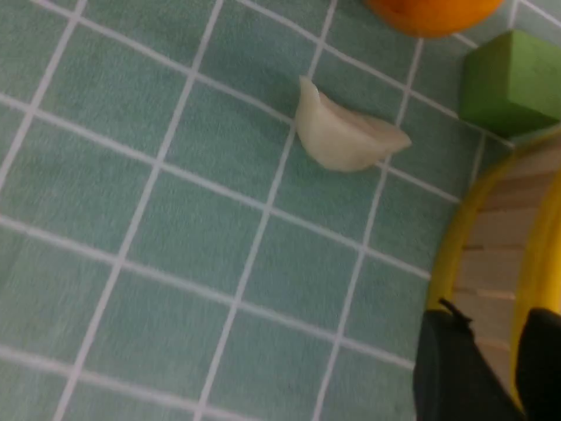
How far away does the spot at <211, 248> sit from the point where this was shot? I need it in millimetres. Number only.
213

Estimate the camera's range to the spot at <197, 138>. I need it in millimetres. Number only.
217

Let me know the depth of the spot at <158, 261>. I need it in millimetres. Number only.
205

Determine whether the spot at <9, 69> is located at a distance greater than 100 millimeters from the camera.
yes

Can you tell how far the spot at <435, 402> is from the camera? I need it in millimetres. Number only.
89

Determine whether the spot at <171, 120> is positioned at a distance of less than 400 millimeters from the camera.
yes

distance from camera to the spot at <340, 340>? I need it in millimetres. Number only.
227

